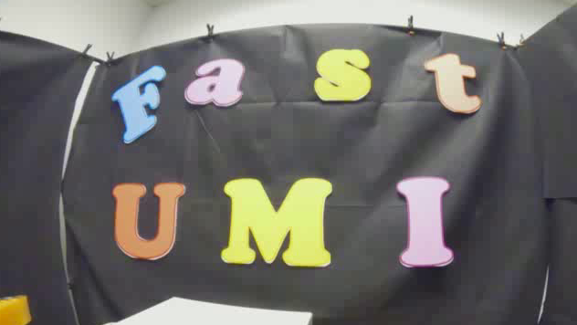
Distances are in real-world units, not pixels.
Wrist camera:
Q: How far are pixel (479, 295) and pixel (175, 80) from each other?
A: They're about 1389 mm apart.
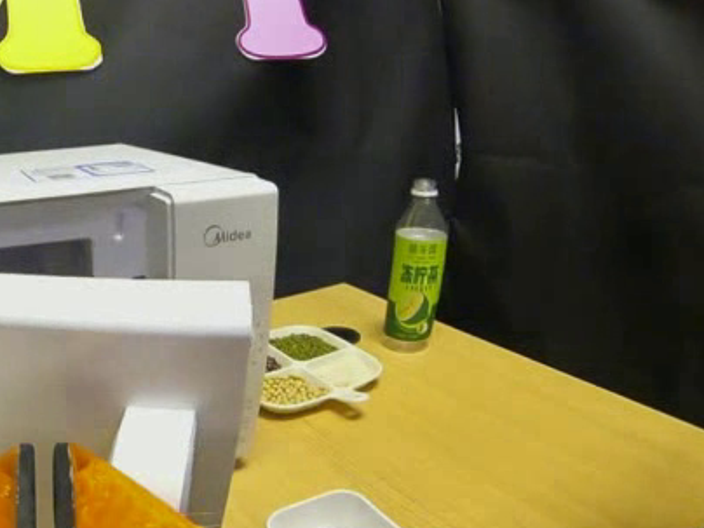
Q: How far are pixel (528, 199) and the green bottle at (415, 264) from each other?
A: They're about 479 mm apart.
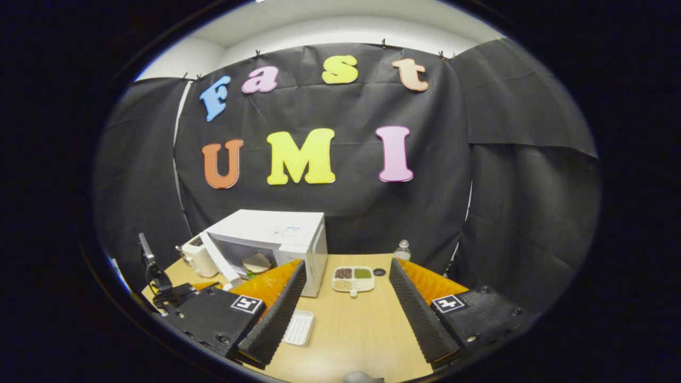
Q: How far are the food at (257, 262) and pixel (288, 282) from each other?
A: They're about 595 mm apart.
